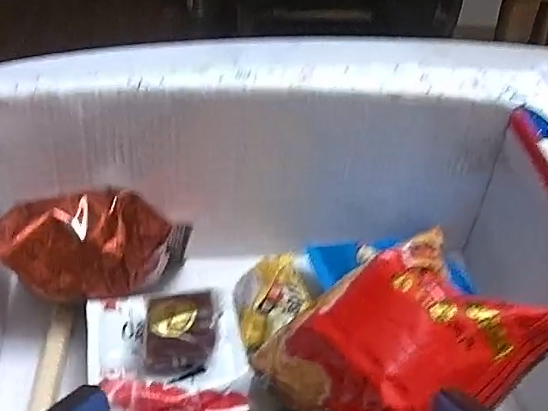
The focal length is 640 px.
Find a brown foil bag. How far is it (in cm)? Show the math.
Position in the image: (84, 247)
Endpoints: (78, 192), (90, 299)
Size in the image = √((90 − 78)² + (299 − 192)²) = 108 px
Physical size ≈ 5.1 cm
Distance = focal length × physical size ÷ size in the image = 640 × 5.1 ÷ 108 = 30.2 cm
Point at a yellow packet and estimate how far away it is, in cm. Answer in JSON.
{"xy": [278, 297], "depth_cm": 30.4}
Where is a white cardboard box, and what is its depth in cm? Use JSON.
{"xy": [252, 151], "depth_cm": 32.2}
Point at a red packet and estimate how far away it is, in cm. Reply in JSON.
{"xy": [408, 358], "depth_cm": 21.1}
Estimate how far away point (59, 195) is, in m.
0.321
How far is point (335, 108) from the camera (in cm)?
31.1
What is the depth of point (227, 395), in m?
0.268
